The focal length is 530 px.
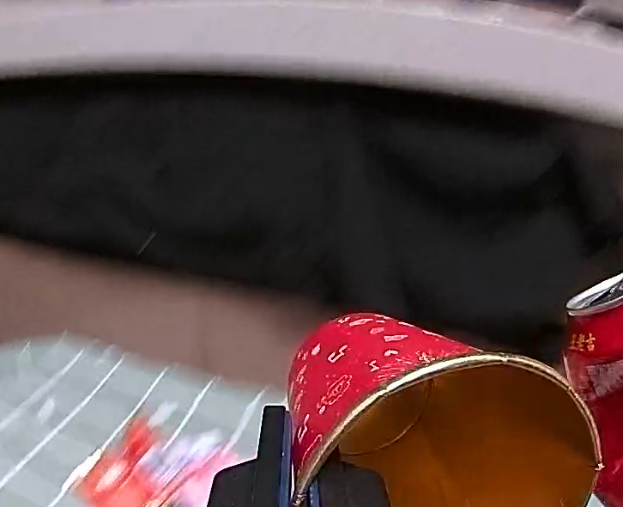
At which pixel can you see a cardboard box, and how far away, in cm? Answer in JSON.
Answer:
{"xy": [87, 287], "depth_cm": 48.8}

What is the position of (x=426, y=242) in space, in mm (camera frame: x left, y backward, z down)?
(-84, -380, -8)

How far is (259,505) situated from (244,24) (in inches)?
13.02

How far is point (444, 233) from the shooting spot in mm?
378

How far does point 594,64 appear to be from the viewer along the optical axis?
0.963 feet

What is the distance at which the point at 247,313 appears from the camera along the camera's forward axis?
0.45m

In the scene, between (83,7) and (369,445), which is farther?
(83,7)

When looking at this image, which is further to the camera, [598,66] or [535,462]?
[598,66]

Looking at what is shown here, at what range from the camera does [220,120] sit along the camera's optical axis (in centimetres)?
38.5

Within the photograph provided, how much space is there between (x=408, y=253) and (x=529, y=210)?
3.73 inches

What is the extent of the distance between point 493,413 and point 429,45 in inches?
10.07

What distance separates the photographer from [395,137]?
1.182 ft

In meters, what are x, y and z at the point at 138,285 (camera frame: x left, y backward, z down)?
(0.160, -0.472, 0.029)

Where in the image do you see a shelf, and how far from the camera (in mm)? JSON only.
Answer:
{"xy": [293, 42], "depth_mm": 339}

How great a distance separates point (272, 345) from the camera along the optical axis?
456 mm

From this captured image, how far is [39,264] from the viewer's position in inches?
19.53

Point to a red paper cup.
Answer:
(414, 399)

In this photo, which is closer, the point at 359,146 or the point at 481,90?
the point at 481,90

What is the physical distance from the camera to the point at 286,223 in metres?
0.39

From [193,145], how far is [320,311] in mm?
167
